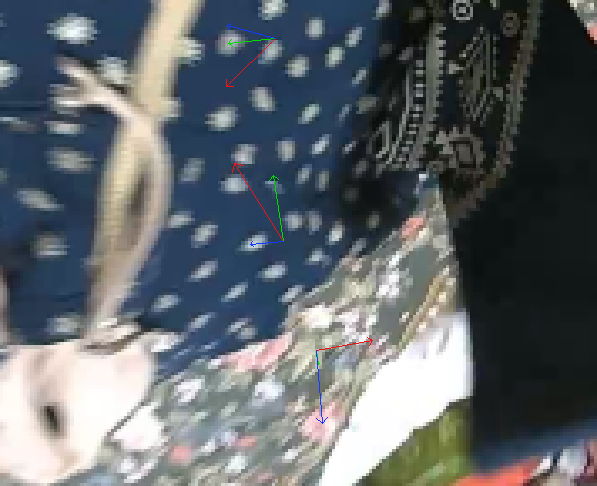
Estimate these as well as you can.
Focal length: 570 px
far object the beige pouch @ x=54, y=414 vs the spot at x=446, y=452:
The spot at x=446, y=452.
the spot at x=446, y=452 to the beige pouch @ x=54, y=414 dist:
143 cm.
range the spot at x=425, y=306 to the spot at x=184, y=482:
28 cm.
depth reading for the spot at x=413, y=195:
37 cm.
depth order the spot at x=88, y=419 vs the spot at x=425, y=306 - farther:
The spot at x=425, y=306.
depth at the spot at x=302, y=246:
30 cm.
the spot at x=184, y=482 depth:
53 cm.
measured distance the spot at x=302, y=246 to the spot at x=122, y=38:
15 cm.
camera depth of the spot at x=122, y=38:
18 cm.
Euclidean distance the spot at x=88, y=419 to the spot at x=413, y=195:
24 cm.
